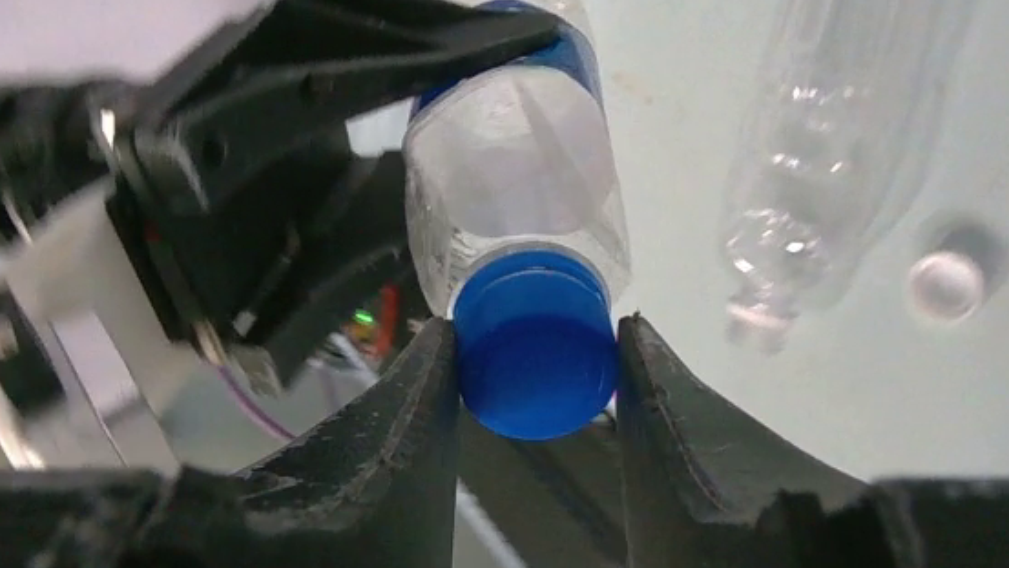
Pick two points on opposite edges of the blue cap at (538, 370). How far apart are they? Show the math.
Physical span ≈ 3.4 cm
Edge pixels: (527, 250), (545, 439)
Span in the image = sqrt((545 - 527)^2 + (439 - 250)^2) = 190 px
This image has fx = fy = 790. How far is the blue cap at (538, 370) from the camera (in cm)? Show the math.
Depth = focal length * physical span / span in the image = 790 * 3.4 / 190 = 14.1 cm
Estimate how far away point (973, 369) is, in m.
0.342
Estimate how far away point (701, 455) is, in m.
0.082
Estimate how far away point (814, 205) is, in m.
0.389
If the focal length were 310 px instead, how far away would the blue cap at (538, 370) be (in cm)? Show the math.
Depth = focal length * physical span / span in the image = 310 * 3.4 / 190 = 5.5 cm
